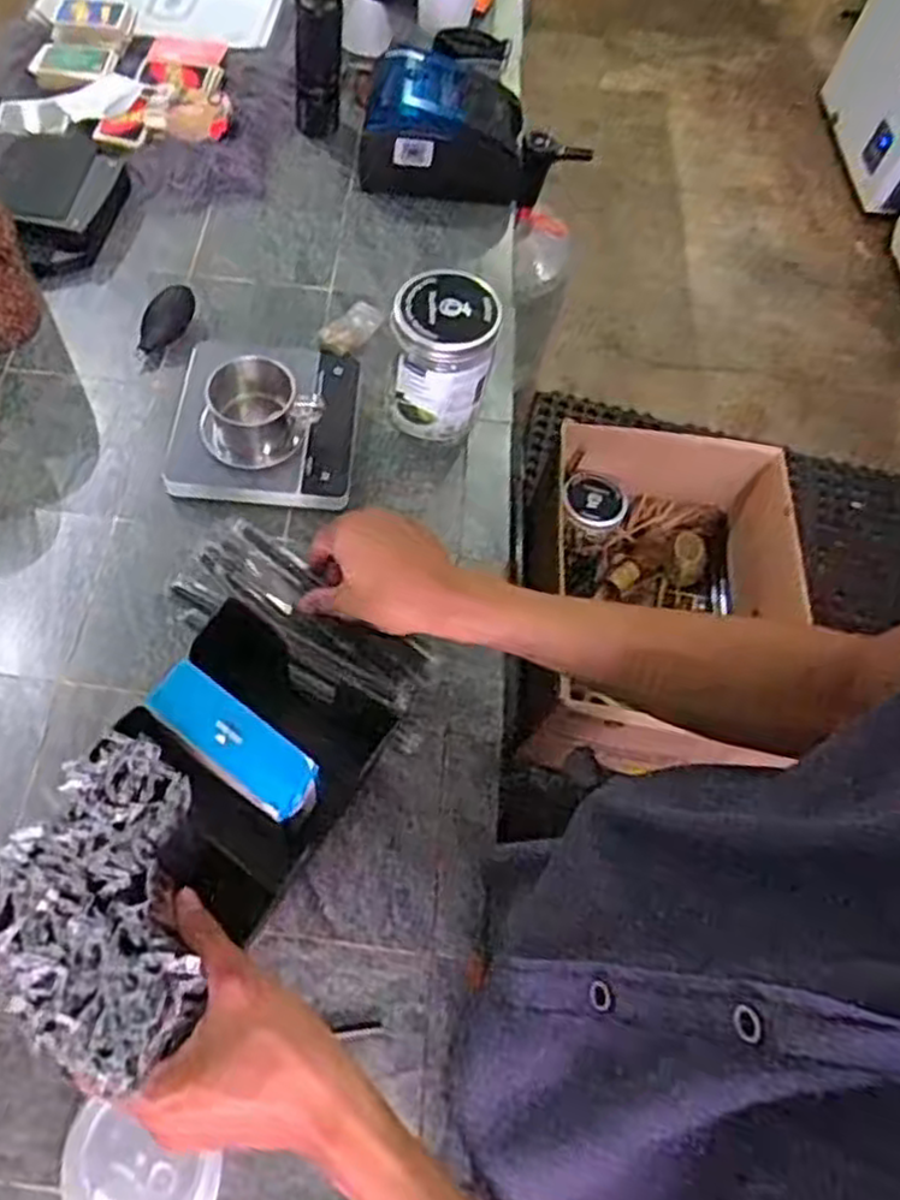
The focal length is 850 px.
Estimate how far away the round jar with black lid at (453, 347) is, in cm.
74.2
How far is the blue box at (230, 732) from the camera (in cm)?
52.5
